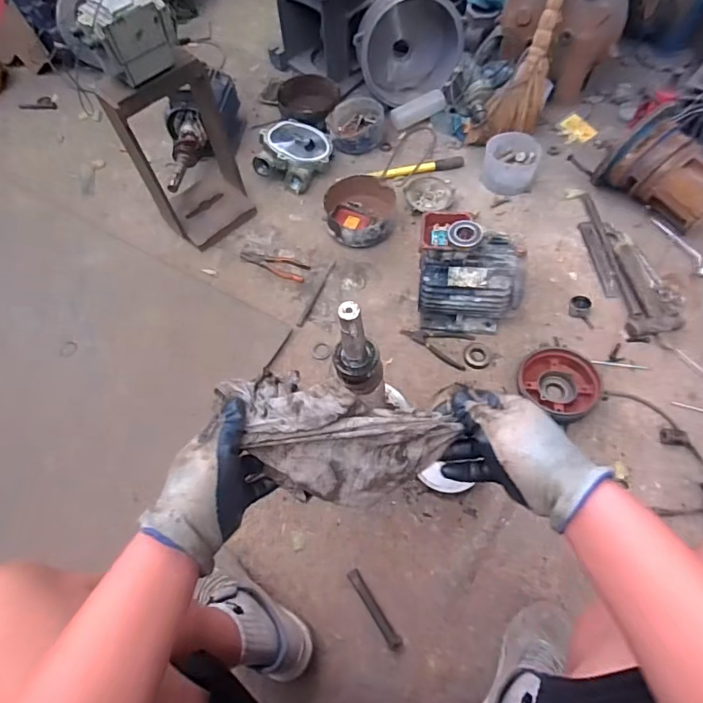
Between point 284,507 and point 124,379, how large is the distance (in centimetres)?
49.9

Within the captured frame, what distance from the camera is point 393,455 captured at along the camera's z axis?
0.513 meters

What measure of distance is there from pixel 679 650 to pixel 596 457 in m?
0.722

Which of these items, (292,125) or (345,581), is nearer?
(345,581)

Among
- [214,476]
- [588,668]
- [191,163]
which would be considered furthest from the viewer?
[191,163]

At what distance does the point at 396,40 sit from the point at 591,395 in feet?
4.261

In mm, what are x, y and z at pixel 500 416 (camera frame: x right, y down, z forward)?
(136, 59, 449)

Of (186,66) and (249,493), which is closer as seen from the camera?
(249,493)

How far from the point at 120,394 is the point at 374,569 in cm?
69.1

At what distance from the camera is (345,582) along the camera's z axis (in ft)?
3.033

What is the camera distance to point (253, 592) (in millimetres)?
819

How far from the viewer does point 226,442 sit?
481 mm

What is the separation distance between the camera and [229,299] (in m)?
1.240

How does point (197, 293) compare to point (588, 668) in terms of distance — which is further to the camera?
point (197, 293)

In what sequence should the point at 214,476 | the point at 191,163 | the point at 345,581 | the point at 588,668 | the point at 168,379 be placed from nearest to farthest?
the point at 214,476 → the point at 588,668 → the point at 345,581 → the point at 168,379 → the point at 191,163

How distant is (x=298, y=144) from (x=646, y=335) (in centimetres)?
106.7

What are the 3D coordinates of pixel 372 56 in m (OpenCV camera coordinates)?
(0.070, -0.984, 1.569)

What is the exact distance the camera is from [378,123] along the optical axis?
1444 mm

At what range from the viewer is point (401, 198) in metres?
1.353

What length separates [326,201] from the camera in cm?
130.3

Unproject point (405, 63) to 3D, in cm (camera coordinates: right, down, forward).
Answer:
(18.1, -97.1, 158.9)

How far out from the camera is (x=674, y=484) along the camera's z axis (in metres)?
1.003

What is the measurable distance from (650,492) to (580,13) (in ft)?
4.278
